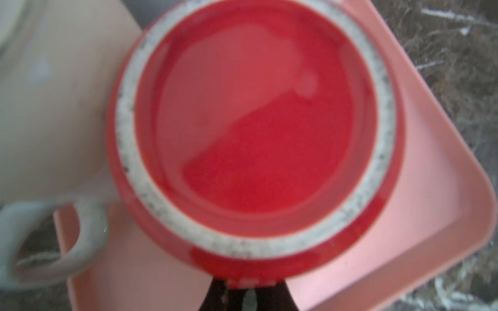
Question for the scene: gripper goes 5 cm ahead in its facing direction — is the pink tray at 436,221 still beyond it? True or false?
false
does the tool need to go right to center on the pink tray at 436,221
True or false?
true
